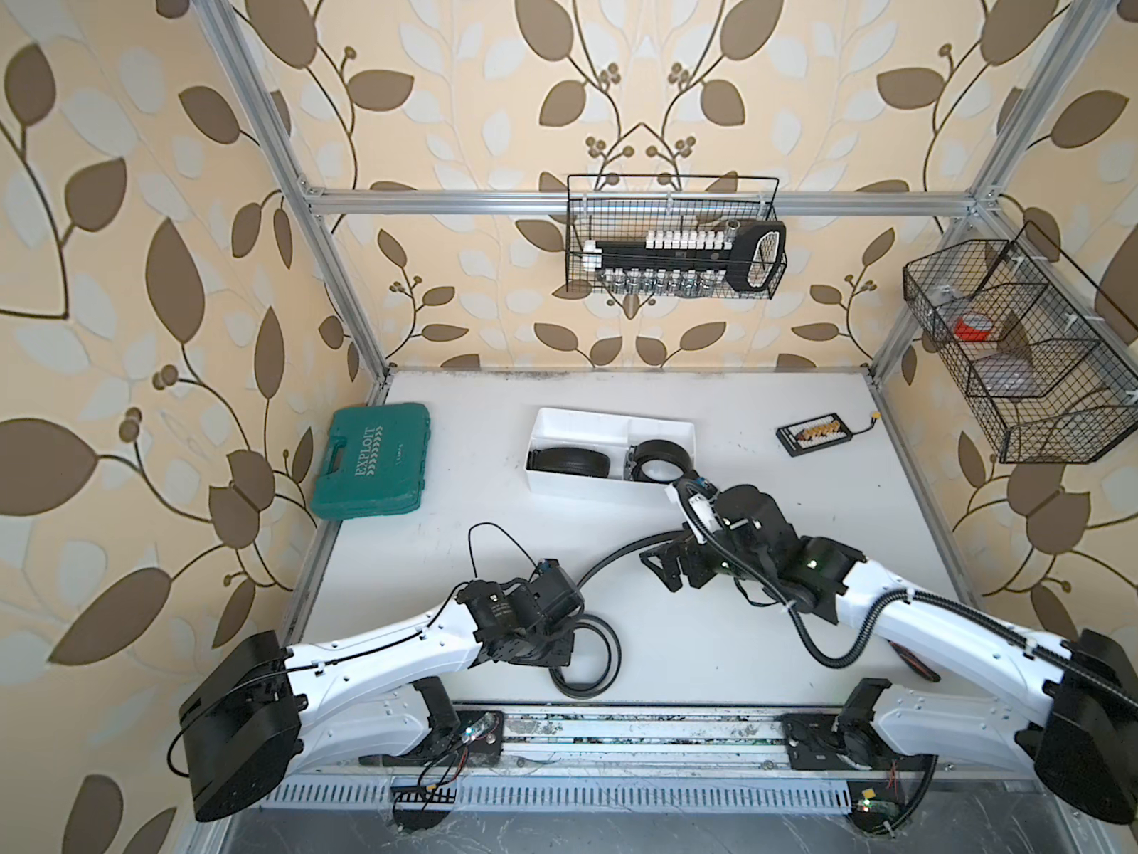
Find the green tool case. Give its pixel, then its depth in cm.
(375, 464), 100.2 cm
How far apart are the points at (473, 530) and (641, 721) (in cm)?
37.9
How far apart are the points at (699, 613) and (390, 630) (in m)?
0.532
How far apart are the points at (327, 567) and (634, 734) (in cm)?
59.4
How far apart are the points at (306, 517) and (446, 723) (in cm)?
52.3
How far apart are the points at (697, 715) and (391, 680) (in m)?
0.492
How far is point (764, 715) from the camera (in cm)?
78.2
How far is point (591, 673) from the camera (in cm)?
81.1
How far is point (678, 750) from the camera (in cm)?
75.2
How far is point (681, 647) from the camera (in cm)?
84.3
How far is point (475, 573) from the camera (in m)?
0.683
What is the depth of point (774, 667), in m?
0.830
